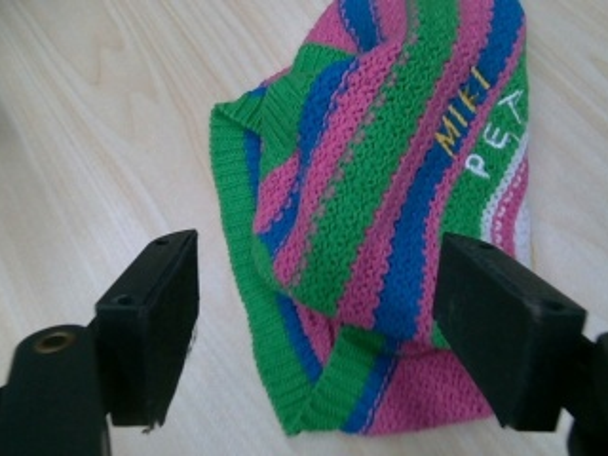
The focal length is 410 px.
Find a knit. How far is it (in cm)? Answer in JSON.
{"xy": [367, 149], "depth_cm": 14.1}
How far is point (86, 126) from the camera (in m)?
0.217
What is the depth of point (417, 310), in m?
0.138
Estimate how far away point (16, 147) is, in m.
0.223
